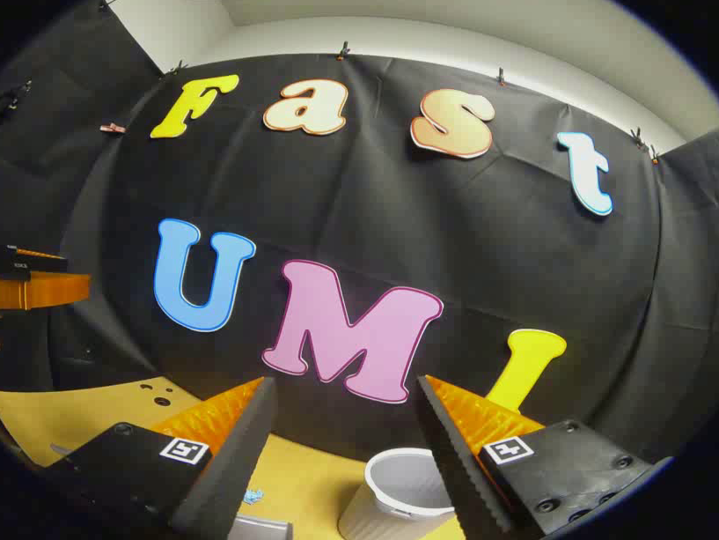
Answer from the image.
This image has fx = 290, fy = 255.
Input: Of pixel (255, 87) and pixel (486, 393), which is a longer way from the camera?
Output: Pixel (255, 87), by depth.
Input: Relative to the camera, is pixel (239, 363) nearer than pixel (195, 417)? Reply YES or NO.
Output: NO
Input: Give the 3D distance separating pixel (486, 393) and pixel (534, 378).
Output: Roughly 12.5 centimeters.
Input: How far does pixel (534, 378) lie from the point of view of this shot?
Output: It's 52.1 centimeters away.
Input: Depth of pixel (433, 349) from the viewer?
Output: Depth: 57.5 centimeters.
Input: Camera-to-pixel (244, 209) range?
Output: Its depth is about 66.0 centimeters.
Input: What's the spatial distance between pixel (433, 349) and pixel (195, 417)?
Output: I get 55.1 centimeters.
